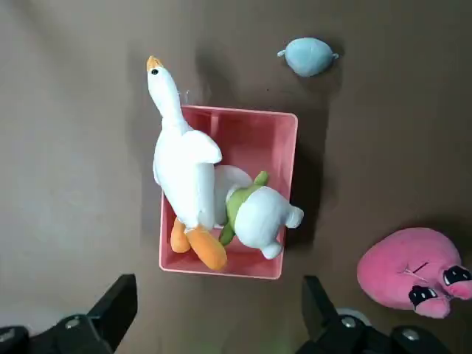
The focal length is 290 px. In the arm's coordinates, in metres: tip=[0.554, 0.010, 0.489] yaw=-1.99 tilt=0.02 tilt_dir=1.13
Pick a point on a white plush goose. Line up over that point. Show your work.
White plush goose: pixel (186, 154)
Where the gripper would land: (237, 183)
Error right in the image ≈ -0.078 m
Error up in the image ≈ 0.058 m
Image right, in the arm's axes = (cos(yaw), sin(yaw)) = (cos(-1.99), sin(-1.99)) = (-0.407, -0.913)
Image up, in the arm's axes = (-sin(yaw), cos(yaw)) = (0.913, -0.407)
Move = error right * image right + error up * image up = -0.078 * (-0.407, -0.913) + 0.058 * (0.913, -0.407) = (0.085, 0.048) m
Target = tip + move = (0.554, 0.010) + (0.085, 0.048) = (0.639, 0.058) m
Length of the move = sqrt(0.085^2 + 0.048^2) = 0.098 m
Lined up before the move (within 0.02 m)? 0.098 >= 0.02, so no
